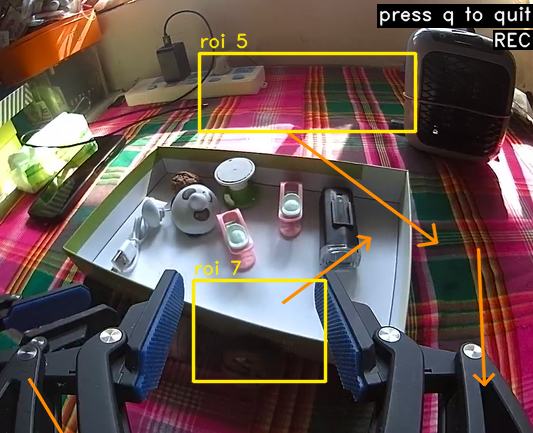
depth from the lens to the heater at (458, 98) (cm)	22
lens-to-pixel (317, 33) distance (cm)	47
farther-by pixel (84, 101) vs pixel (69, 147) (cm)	16
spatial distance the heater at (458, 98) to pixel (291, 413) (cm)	29
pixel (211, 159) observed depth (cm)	28
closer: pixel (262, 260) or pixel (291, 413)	pixel (291, 413)
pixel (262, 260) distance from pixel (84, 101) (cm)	55
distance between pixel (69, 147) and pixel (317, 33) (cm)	46
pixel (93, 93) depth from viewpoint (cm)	53
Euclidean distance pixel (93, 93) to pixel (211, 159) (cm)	46
